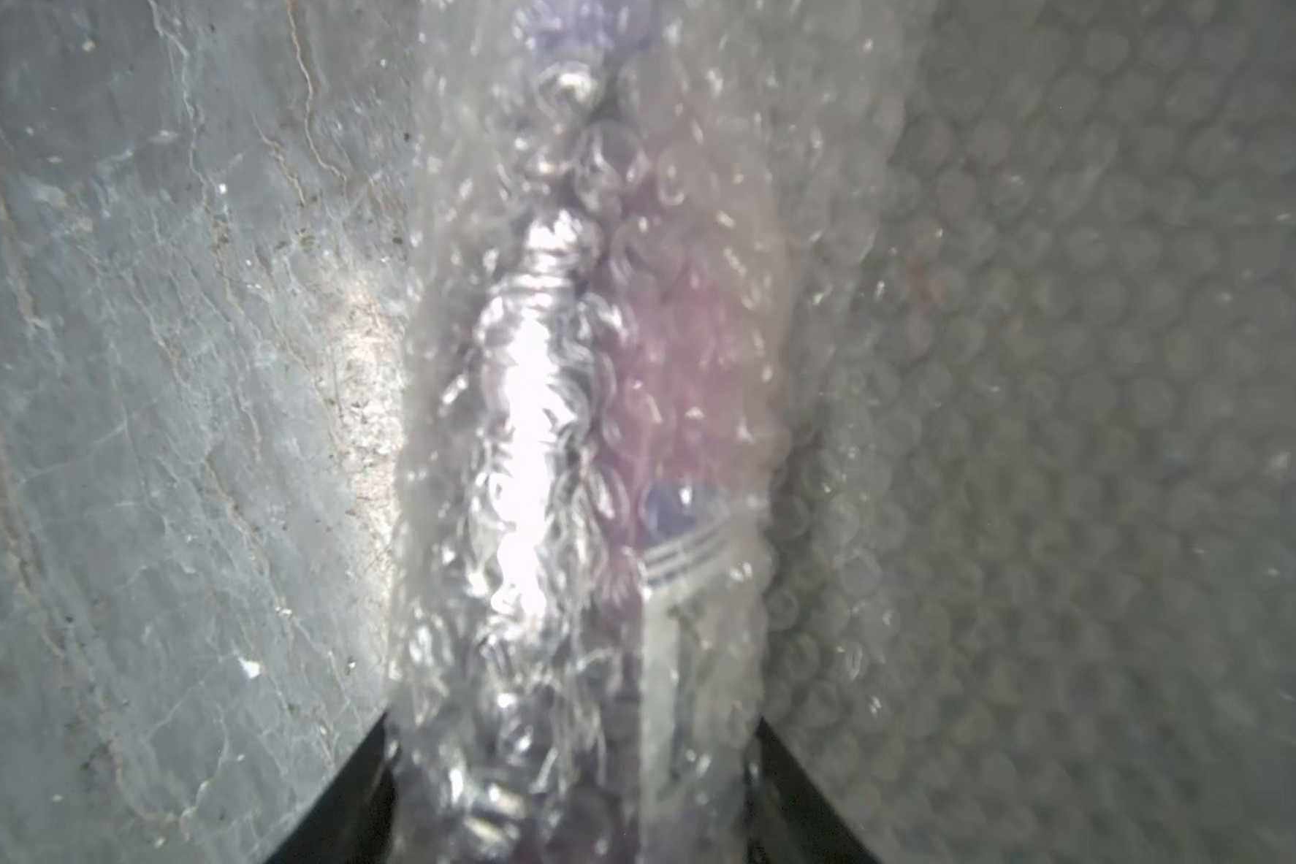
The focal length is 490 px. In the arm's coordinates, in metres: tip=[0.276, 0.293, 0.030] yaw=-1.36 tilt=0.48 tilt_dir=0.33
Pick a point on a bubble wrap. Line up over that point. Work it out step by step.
Bubble wrap: pixel (1037, 591)
Going straight down, the gripper lands at: (588, 656)
Error right in the image ≈ 0.097 m
Error up in the image ≈ 0.018 m
Image right, in the arm's axes = (cos(yaw), sin(yaw)) = (cos(-1.36), sin(-1.36)) = (0.209, -0.978)
Image up, in the arm's axes = (-sin(yaw), cos(yaw)) = (0.978, 0.209)
Move = error right × image right + error up × image up = 0.097 × (0.209, -0.978) + 0.018 × (0.978, 0.209) = (0.038, -0.091) m
Target = tip + move = (0.276, 0.293) + (0.038, -0.091) = (0.314, 0.202) m
Distance to move = √(0.038² + (-0.091)²) = 0.099 m
Lined up already (within 0.02 m)? 0.099 ≥ 0.02, so no
